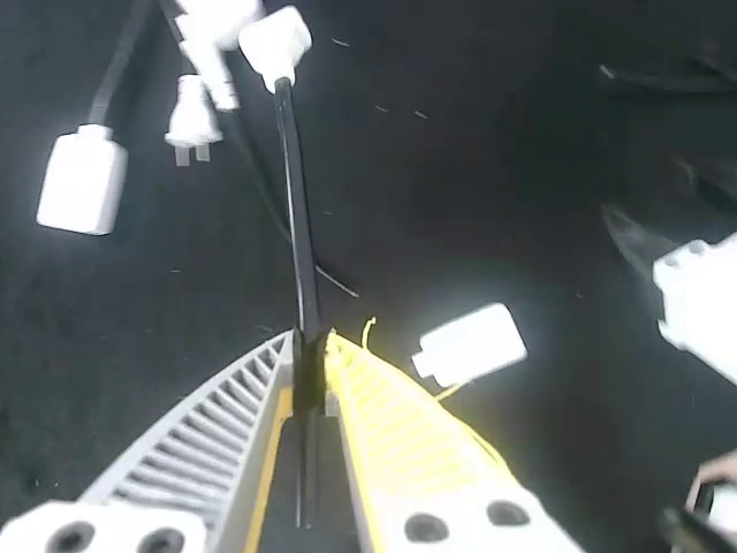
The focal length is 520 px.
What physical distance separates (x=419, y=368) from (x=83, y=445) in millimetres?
193

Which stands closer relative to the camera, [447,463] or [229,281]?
[447,463]

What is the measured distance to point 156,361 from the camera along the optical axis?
11.58 inches

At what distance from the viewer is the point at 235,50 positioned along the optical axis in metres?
0.305

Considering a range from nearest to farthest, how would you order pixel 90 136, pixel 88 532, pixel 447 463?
pixel 88 532, pixel 447 463, pixel 90 136

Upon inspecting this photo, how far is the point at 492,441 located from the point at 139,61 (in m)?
0.294

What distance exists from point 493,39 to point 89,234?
256 millimetres

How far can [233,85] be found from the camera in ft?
0.991

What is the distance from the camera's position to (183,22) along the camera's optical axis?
29.7cm

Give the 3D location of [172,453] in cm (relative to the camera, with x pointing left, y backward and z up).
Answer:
(3.0, -8.6, -3.0)

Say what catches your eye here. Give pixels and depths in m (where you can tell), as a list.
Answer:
- pronged plug [190,119]: 0.293 m
- white socket block [80,179]: 0.279 m
- black cord [294,207]

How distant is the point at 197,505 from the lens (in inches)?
3.00

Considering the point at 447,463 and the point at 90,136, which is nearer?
the point at 447,463

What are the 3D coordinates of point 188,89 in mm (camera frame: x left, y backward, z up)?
(95, -300, 102)

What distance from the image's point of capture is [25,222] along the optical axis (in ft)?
0.985

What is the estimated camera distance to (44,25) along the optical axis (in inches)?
12.14

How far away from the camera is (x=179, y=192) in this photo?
299mm

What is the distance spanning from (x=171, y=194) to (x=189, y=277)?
0.160 ft
